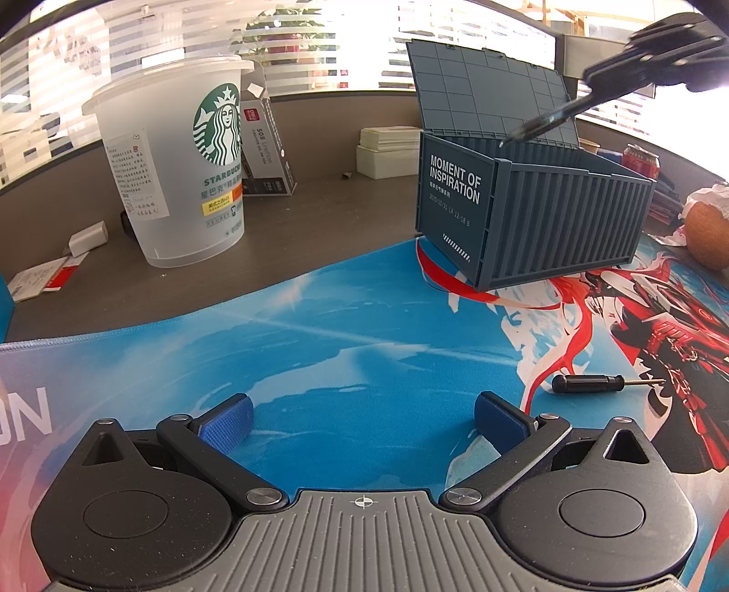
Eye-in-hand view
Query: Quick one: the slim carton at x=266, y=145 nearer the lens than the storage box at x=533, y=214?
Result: No
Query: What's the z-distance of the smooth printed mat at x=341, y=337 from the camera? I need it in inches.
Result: About 7.8 in
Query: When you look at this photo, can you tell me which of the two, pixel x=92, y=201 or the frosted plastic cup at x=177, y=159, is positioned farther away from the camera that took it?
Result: Pixel x=92, y=201
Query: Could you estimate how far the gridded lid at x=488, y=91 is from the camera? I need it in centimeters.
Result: About 26.5 cm
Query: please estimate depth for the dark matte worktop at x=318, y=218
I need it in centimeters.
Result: About 35.2 cm
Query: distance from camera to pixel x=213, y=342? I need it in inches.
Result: About 7.6 in
